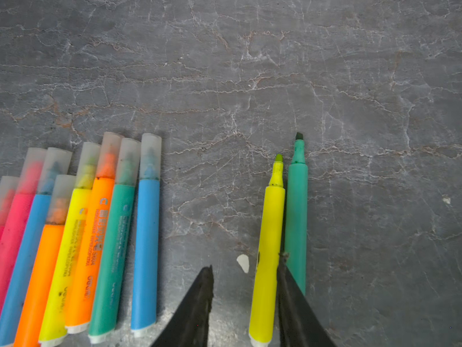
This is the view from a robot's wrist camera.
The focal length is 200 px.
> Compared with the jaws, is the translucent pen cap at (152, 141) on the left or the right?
left
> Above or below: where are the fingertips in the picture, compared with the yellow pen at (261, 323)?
above
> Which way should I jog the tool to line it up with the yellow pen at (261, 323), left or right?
right
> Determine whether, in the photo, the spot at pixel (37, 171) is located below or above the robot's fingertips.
above
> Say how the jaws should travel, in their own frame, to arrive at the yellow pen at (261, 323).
right by 0.013 meters, down by 0.053 meters and forward by 0.008 meters
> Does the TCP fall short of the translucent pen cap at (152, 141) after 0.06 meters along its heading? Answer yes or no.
yes
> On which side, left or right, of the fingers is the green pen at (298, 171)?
right
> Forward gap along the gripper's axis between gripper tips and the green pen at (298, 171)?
0.068 meters
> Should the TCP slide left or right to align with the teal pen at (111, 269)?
left
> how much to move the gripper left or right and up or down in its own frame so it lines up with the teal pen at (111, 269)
left by 0.091 meters and down by 0.034 meters
